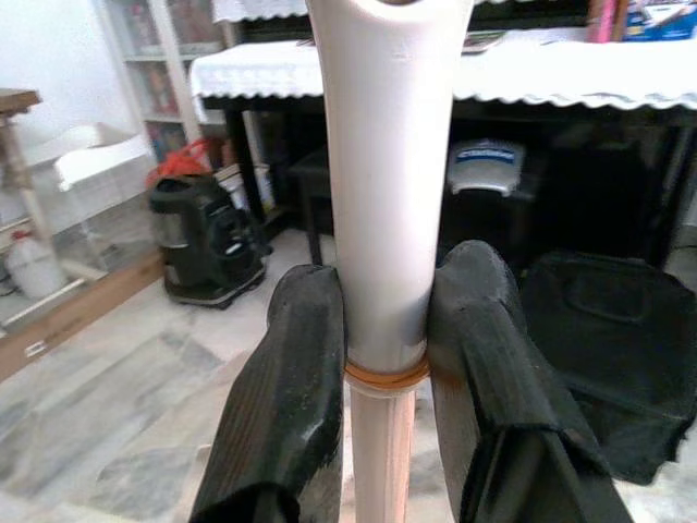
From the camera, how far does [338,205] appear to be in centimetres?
8.4

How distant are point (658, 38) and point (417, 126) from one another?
1.106 metres

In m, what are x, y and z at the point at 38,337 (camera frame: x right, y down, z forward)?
(-0.913, 0.220, 1.276)

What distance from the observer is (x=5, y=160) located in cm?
138.1

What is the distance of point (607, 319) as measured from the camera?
3.149ft

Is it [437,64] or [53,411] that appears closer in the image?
[437,64]

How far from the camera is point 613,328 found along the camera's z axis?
937mm

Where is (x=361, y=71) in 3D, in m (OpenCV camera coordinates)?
(0.001, -0.029, 0.067)

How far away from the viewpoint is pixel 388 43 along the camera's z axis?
0.063 metres

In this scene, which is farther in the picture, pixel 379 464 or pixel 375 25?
pixel 379 464

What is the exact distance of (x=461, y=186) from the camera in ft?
3.443

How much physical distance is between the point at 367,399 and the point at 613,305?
1063mm

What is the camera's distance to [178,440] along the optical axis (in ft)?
3.371

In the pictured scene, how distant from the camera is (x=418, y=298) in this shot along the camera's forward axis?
90mm

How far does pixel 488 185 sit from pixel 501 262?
3.257ft

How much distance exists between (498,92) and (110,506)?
1227mm

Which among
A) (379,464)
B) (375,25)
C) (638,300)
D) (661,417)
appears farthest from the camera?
(638,300)

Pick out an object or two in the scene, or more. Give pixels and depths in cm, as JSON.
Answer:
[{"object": "white handle", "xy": [383, 196], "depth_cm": 7.7}]
